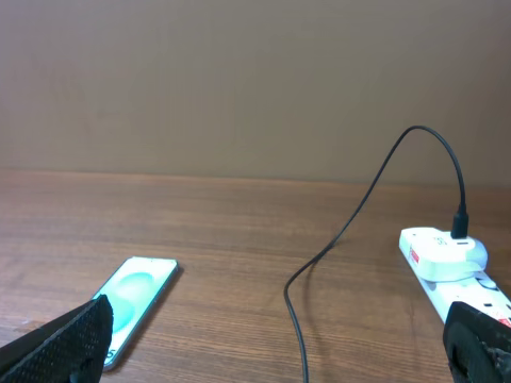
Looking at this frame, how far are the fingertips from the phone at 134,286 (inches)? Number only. 12.9
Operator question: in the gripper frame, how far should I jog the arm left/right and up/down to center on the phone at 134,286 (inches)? 6.2 left; 7.1 down
